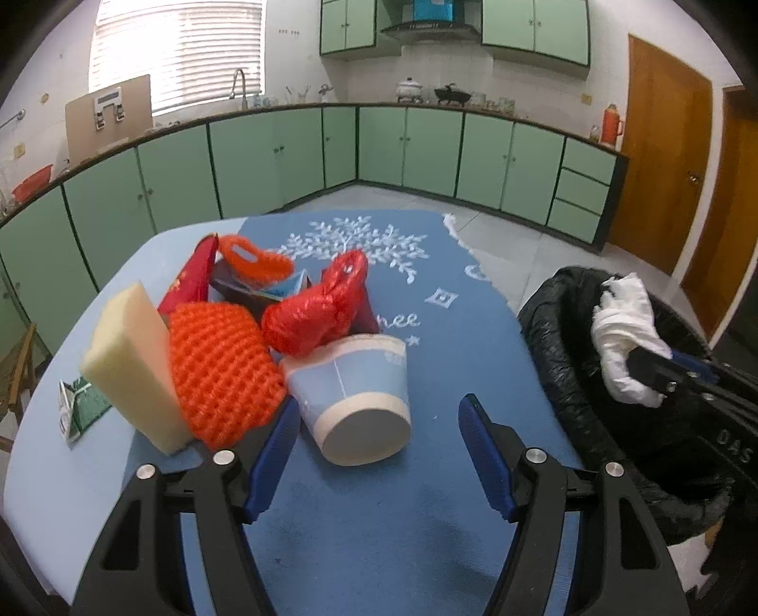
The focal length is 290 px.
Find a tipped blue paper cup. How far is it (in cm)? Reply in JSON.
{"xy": [356, 393], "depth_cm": 13.9}
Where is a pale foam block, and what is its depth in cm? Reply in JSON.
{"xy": [132, 365], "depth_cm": 10.6}
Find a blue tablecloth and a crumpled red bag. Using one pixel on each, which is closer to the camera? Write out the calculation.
Blue tablecloth: at (380, 531), depth ≈ 12.3 cm
Crumpled red bag: at (318, 313), depth ≈ 16.9 cm
Depths: 12.3 < 16.9
Closer to the camera: blue tablecloth
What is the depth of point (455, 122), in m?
1.624
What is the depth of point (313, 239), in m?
0.371
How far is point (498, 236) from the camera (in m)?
1.616
